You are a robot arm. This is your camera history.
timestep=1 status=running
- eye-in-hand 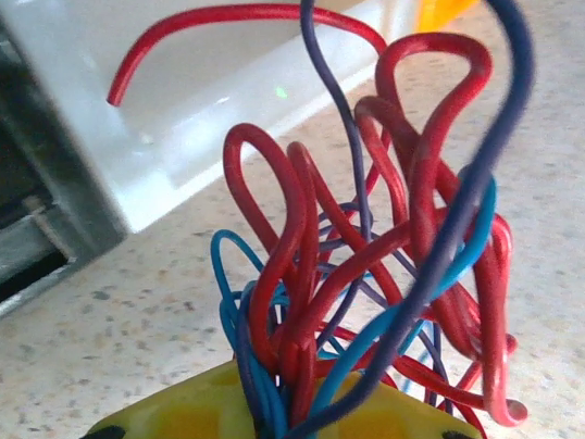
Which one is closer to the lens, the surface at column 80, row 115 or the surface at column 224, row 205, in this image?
surface at column 80, row 115
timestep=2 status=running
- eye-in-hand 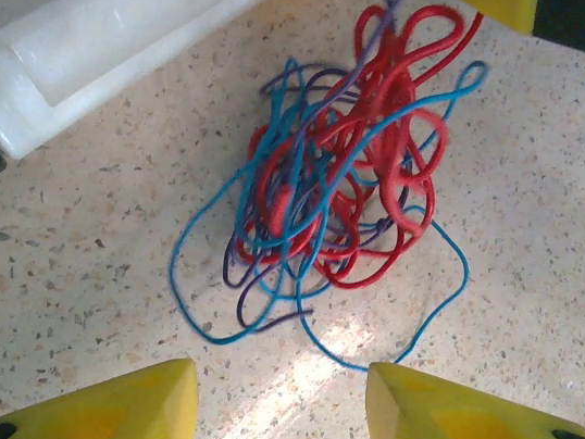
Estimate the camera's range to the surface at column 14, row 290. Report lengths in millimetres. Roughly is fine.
129
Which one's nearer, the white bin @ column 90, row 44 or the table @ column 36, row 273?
white bin
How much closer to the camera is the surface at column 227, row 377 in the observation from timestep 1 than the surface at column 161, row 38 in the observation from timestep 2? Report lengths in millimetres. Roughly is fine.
44
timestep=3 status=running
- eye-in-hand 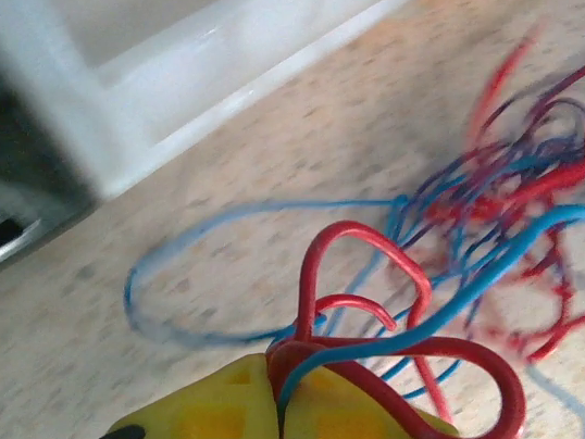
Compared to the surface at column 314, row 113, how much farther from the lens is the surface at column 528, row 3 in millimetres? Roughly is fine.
39
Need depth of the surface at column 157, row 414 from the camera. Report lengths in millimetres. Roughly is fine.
66
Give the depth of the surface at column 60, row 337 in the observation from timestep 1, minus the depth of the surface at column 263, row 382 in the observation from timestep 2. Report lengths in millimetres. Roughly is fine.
-30
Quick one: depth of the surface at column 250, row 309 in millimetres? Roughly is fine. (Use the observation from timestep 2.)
162
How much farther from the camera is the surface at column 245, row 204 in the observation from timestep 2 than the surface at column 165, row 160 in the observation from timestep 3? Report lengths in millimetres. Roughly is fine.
58
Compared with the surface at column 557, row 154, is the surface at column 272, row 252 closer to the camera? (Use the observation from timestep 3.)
yes
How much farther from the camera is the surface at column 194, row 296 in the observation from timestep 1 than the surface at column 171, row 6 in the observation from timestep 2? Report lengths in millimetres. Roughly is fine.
27
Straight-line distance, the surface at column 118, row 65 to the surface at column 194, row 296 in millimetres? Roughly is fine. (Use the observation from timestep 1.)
85
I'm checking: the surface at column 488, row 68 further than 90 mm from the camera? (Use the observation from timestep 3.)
yes
